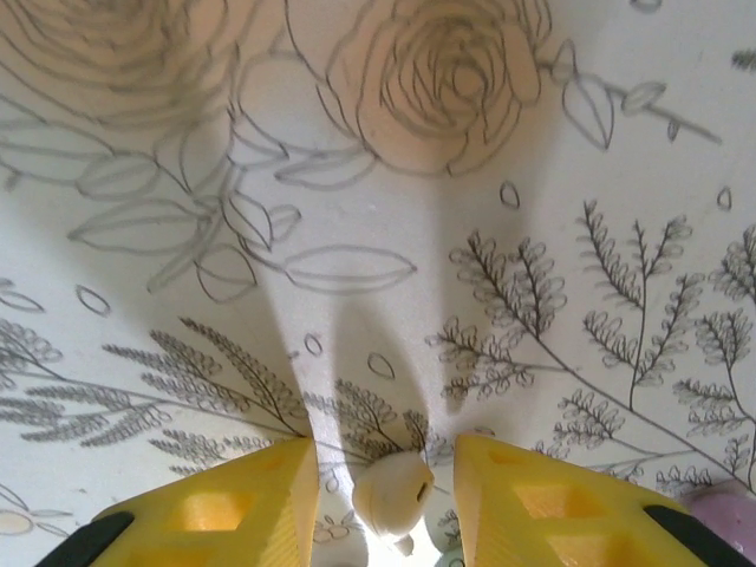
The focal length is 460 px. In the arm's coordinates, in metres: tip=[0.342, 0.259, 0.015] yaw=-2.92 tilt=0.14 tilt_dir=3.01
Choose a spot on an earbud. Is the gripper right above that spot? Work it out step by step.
Earbud: at (392, 490)
Spot straight below the gripper: (387, 458)
Gap right in the image ~ 0.001 m
Gap up in the image ~ -0.002 m
Image right, in the arm's axes = (cos(yaw), sin(yaw)) = (cos(-2.92), sin(-2.92)) = (-0.976, -0.220)
Image up, in the arm's axes = (-sin(yaw), cos(yaw)) = (0.220, -0.976)
Move = gap right * image right + gap up * image up = 0.001 * (-0.976, -0.220) + (-0.002) * (0.220, -0.976) = (-0.001, 0.002) m
Target = tip + move = (0.342, 0.259) + (-0.001, 0.002) = (0.341, 0.261) m
Distance to move = sqrt((-0.001)**2 + 0.002**2) = 0.002 m
Lined up (within 0.02 m)? 0.002 < 0.02, so yes
